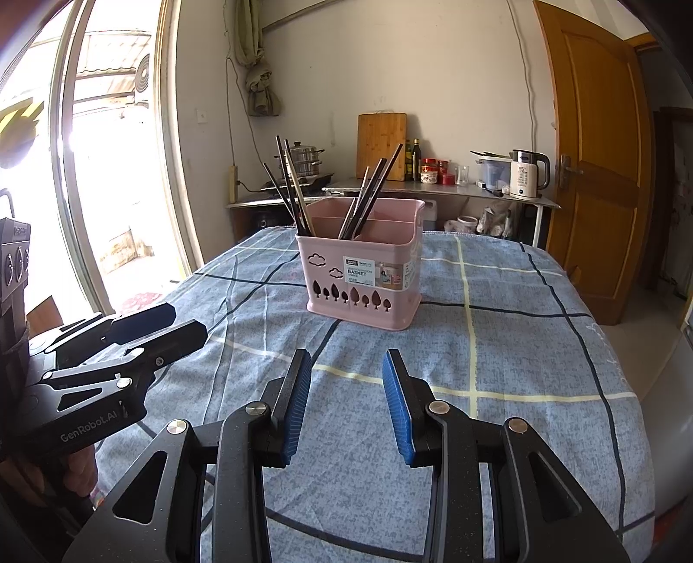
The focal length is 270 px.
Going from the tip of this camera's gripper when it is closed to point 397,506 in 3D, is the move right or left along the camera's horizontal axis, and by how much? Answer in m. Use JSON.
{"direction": "right", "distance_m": 0.036}

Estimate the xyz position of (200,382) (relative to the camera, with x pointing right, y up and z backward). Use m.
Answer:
(-0.161, -0.103, -0.255)

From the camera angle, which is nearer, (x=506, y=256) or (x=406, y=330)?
(x=406, y=330)

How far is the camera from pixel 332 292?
0.346m

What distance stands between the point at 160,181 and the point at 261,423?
162.7 centimetres

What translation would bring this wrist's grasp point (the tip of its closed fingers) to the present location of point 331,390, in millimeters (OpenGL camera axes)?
(-14, -60, -115)

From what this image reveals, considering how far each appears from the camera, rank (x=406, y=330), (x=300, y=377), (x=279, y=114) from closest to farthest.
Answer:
(x=300, y=377)
(x=406, y=330)
(x=279, y=114)

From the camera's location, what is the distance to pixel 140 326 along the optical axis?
0.150m

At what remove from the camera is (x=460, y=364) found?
0.254 metres

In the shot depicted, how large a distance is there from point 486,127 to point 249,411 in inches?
69.50

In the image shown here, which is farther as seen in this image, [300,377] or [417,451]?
[300,377]

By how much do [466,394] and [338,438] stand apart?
125mm

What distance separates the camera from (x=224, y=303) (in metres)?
0.400

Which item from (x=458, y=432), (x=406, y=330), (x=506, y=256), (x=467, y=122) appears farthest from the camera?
(x=467, y=122)

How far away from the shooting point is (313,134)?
1.583 metres

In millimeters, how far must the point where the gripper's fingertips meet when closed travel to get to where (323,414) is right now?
120

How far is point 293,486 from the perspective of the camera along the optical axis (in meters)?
0.160

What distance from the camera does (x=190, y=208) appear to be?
1.243 meters

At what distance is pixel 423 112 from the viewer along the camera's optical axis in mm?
1305

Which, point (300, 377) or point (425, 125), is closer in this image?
point (300, 377)

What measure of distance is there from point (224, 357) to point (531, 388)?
1.123 ft

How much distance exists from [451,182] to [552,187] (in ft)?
1.970

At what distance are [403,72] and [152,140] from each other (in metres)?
1.543

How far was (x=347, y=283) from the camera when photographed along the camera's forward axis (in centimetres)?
32.5

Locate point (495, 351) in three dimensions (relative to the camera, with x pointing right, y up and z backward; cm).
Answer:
(17.0, -6.8, -26.1)

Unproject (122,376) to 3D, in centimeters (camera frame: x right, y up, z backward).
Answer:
(-10.4, -4.0, -8.8)

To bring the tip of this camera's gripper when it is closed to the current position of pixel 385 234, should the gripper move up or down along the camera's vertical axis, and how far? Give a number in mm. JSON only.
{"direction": "up", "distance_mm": 105}
